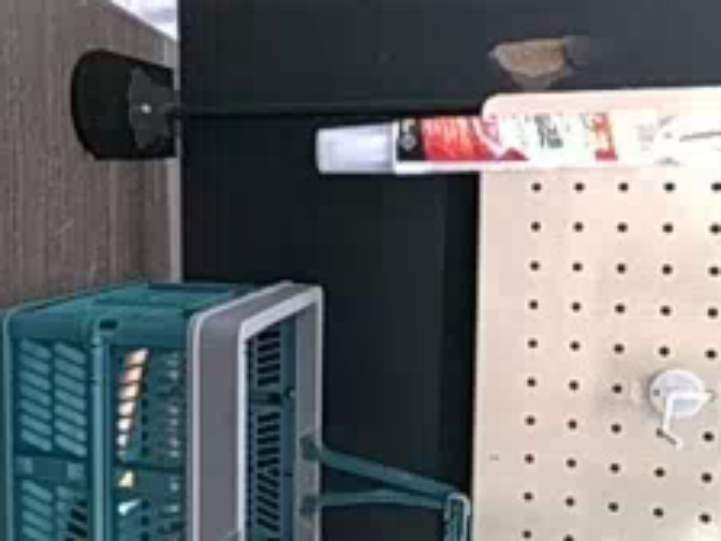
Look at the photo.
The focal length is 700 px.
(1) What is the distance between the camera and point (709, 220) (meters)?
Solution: The camera is separated from point (709, 220) by 0.527m.
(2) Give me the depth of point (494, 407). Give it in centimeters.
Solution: The estimated depth of point (494, 407) from the camera is 55.9cm.
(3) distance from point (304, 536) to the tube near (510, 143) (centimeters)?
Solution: The estimated distance from the tube near (510, 143) to point (304, 536) is 32.8cm.
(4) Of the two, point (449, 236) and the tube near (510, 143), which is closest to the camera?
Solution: Between point (449, 236) and the tube near (510, 143), the one closer to the camera is the tube near (510, 143).
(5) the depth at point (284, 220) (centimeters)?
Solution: The estimated depth of point (284, 220) from the camera is 60.4cm.
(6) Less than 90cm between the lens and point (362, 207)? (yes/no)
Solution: Yes.
